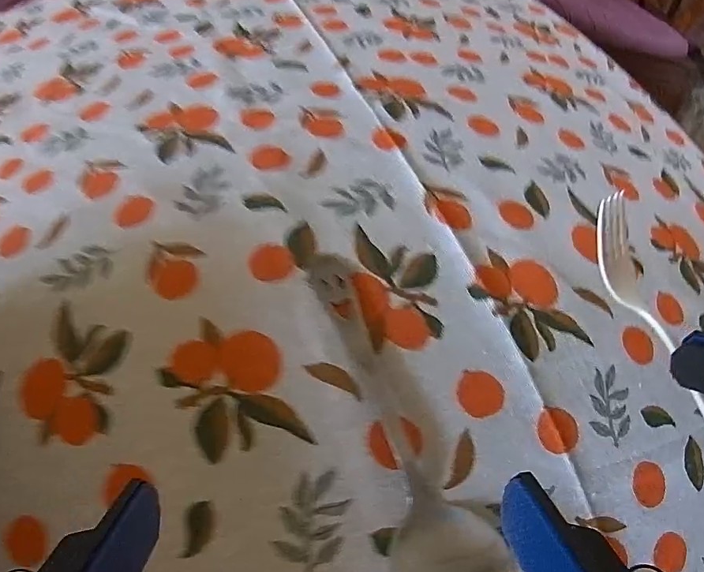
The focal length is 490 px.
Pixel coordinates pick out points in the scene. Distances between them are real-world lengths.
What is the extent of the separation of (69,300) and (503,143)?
0.859 feet

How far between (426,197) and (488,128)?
0.087 m

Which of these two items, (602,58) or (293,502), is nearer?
(293,502)

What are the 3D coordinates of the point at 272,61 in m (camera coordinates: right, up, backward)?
(-0.054, 0.162, -0.318)

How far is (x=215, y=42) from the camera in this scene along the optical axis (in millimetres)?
333

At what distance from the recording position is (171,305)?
0.199 metres

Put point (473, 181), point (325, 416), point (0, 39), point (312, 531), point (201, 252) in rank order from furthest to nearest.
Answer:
point (0, 39)
point (473, 181)
point (201, 252)
point (325, 416)
point (312, 531)

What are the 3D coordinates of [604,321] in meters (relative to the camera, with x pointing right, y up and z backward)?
(0.127, -0.014, -0.221)

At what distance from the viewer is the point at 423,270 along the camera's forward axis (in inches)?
8.82

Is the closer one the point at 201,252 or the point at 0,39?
the point at 201,252

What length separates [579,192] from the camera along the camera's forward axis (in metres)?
0.275

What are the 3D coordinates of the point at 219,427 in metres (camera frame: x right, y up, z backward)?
(-0.050, -0.052, -0.172)

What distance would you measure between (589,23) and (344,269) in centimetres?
86.8

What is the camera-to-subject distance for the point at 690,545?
0.158 meters

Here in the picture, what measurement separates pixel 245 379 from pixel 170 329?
1.57 inches

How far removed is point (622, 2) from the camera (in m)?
0.878

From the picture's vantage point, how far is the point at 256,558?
146 millimetres

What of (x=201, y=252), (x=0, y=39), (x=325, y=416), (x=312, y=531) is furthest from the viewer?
(x=0, y=39)

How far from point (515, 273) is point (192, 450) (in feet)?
0.551

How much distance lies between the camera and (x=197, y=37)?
0.338 m

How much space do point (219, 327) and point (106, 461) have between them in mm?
72

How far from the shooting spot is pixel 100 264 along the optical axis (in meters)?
0.208
